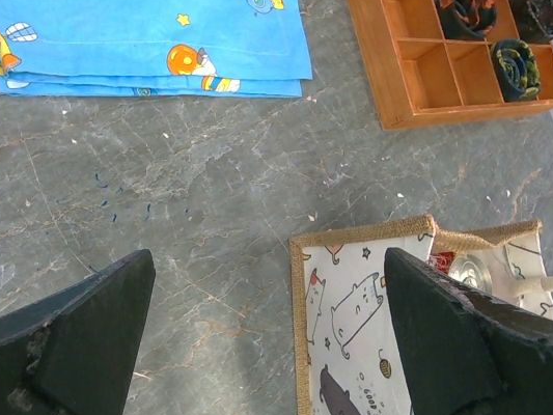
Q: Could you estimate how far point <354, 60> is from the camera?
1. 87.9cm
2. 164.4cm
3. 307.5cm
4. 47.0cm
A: 4. 47.0cm
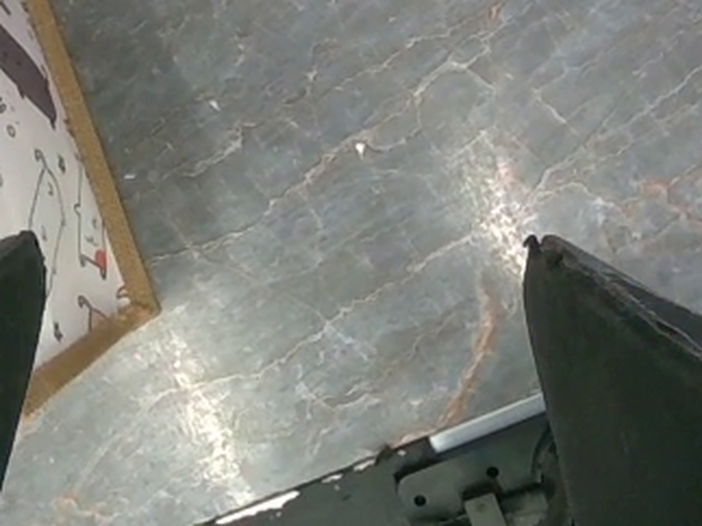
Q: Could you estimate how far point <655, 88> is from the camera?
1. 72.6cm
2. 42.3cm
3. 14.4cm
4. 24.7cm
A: 2. 42.3cm
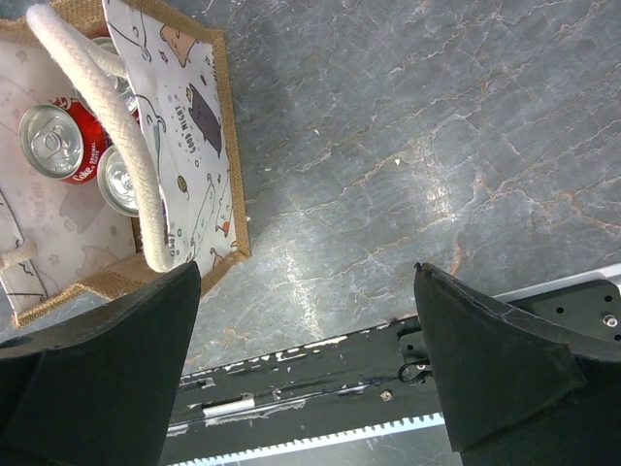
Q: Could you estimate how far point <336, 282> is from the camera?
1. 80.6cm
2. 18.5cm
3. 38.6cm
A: 3. 38.6cm
